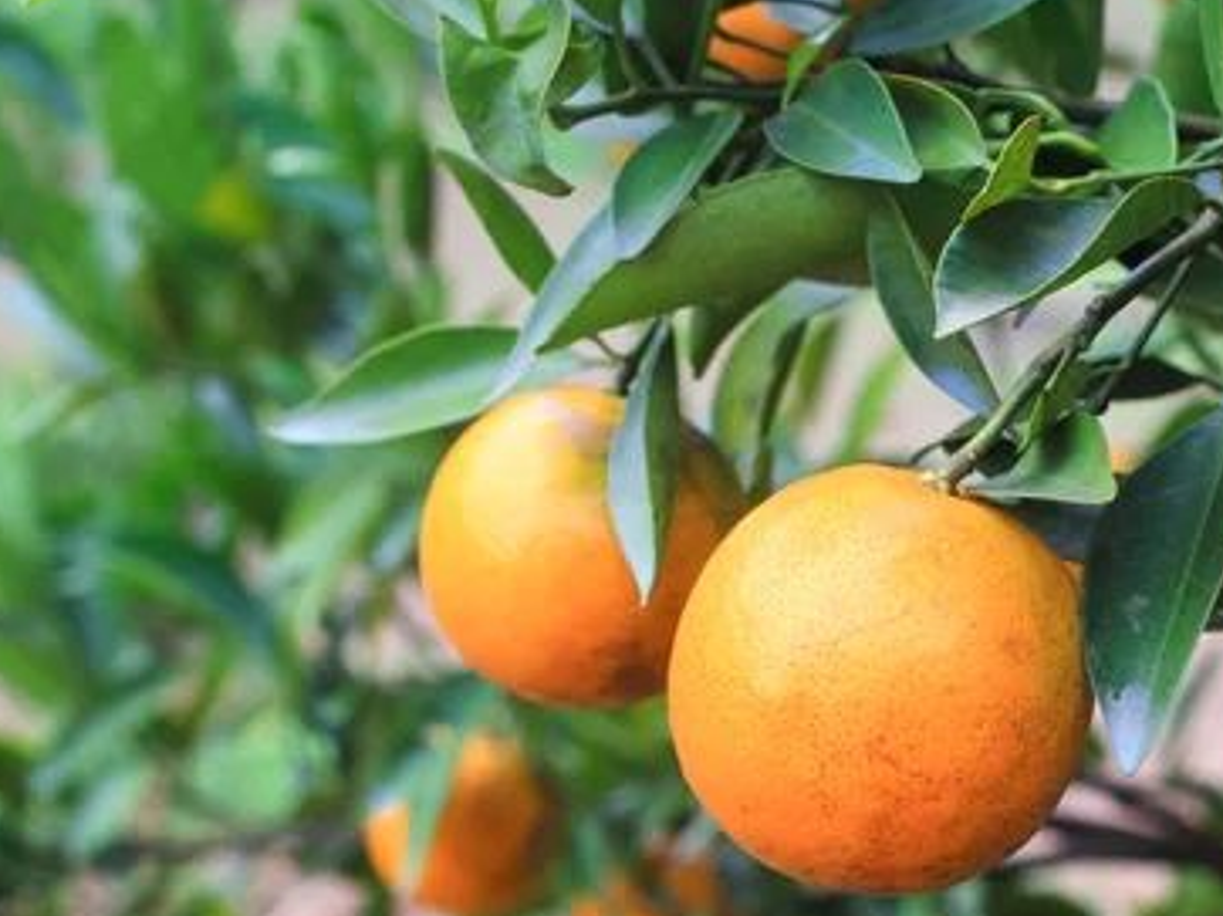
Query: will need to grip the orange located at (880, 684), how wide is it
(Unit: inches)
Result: Approximately 2.8 in.
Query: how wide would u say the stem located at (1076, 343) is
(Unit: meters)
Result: I'd say 0.004 m.
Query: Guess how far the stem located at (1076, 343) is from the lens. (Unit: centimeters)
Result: Its depth is about 52.7 cm.
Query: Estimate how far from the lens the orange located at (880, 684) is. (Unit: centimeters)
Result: 52.4 cm, roughly.
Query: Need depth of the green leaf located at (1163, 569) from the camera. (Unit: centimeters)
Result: About 53.1 cm from the camera.
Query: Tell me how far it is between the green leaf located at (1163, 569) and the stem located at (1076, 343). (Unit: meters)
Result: That's roughly 0.040 m.
